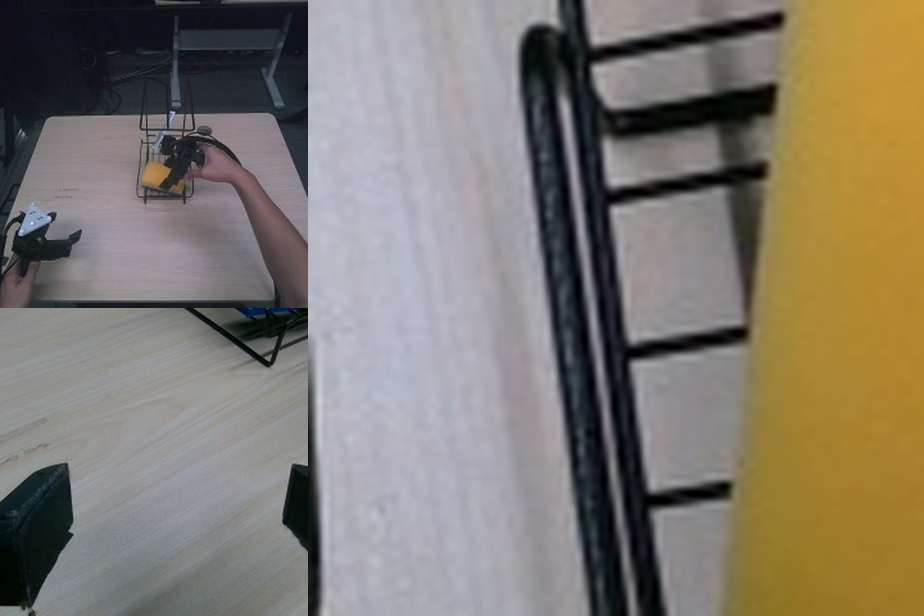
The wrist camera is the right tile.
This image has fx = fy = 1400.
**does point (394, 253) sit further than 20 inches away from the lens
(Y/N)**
N.

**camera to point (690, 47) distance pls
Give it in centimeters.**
19.7 centimeters.

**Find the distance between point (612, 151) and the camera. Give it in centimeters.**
19.7 centimeters.

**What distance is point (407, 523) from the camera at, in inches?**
7.7 inches.

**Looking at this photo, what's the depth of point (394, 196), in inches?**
8.0 inches.

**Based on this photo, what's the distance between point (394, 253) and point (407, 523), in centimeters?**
3.8 centimeters.

